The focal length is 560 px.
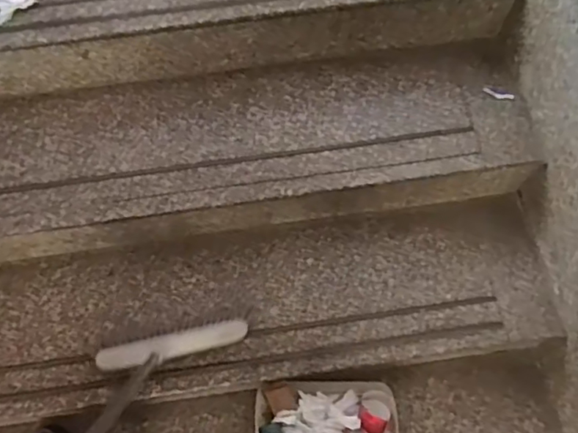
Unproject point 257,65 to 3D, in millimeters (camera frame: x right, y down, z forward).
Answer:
(-68, -320, 1183)

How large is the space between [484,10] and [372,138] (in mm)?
357

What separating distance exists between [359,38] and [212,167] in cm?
41.1

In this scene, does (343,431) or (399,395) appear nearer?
(343,431)

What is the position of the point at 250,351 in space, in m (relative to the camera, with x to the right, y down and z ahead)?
(-0.075, 0.262, 1.086)

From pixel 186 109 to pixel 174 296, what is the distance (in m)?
0.383

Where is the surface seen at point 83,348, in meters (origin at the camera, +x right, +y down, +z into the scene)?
(-0.403, 0.259, 1.095)

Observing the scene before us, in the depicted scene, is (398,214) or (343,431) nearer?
(343,431)

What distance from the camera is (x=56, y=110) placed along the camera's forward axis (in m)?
1.153

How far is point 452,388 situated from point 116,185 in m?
0.827

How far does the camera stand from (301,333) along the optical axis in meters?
1.100

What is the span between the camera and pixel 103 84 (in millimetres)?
1181

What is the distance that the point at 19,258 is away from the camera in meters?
1.181

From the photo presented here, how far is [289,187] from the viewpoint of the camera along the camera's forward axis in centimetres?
106.0

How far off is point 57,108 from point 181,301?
0.477 meters

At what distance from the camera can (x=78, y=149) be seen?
110.9cm

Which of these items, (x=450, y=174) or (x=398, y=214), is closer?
(x=450, y=174)

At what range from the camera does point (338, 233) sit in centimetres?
118.9

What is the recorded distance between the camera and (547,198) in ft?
3.628

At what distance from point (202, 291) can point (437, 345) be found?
480mm

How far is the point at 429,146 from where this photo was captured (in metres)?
1.095
